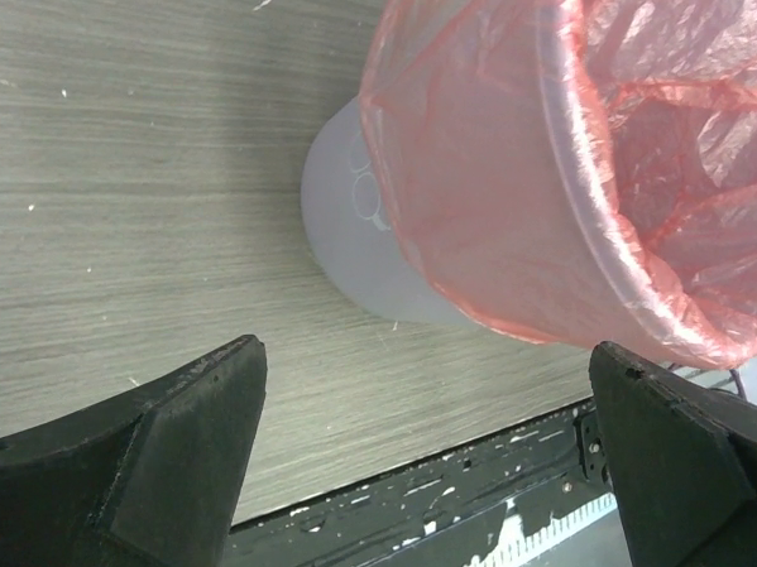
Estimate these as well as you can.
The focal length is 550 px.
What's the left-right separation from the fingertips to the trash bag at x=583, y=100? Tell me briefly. Roughly 5.4 cm right for the trash bag.
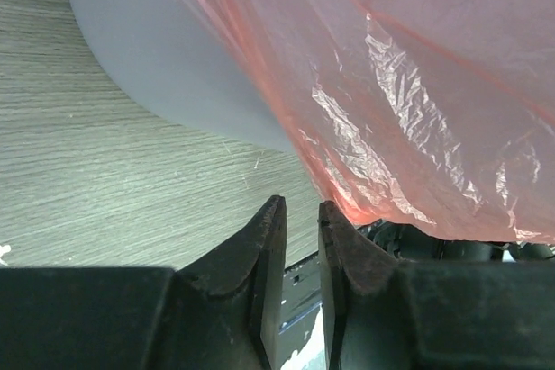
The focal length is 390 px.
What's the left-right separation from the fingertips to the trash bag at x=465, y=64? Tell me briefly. Roughly 4.0 cm right for the trash bag.
